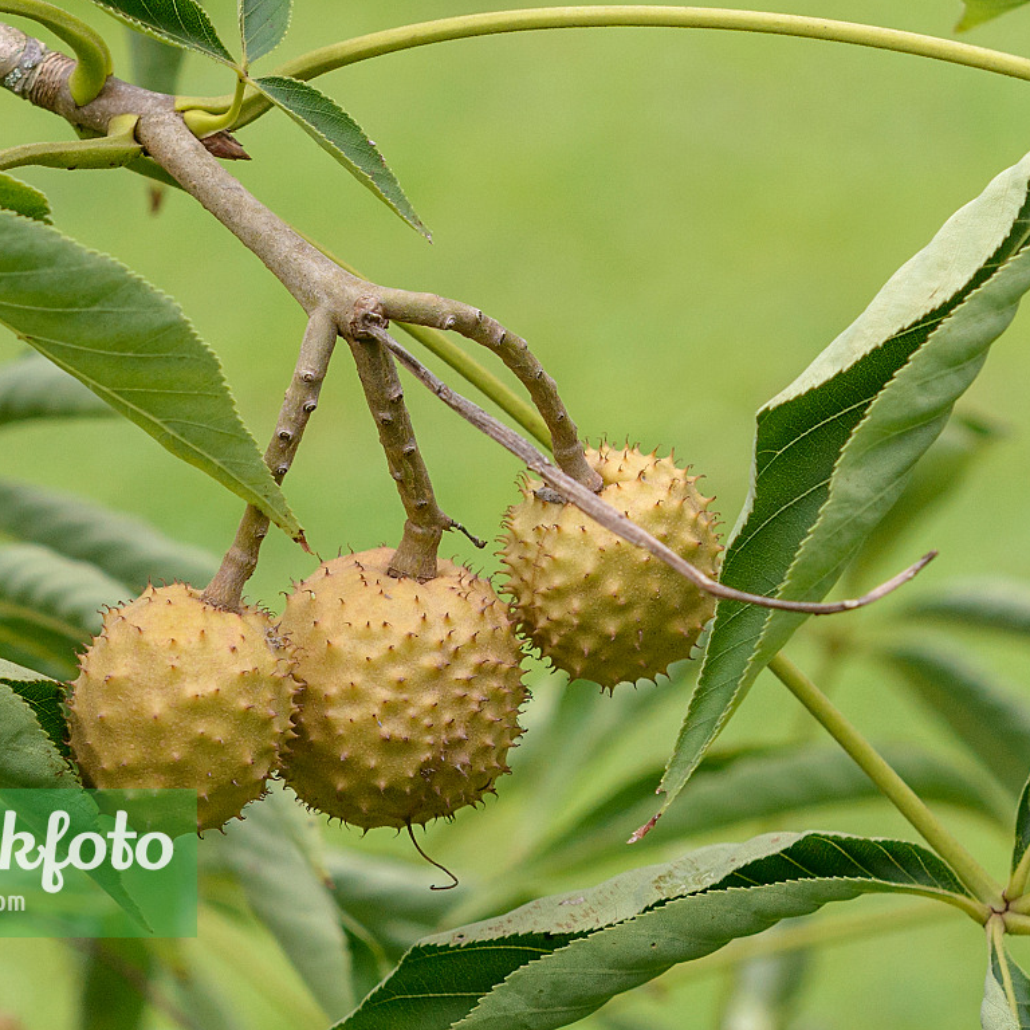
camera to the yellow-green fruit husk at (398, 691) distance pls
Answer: 37.6 cm
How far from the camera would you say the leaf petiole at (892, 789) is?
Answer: 38.9 cm
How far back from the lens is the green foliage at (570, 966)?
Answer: 35.8 cm
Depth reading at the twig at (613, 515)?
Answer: 33.7 cm
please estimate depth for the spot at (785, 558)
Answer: 34.8 cm
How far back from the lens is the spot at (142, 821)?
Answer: 37.2 cm
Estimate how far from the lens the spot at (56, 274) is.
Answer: 33.6 cm
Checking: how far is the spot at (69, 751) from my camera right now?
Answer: 38.1 cm
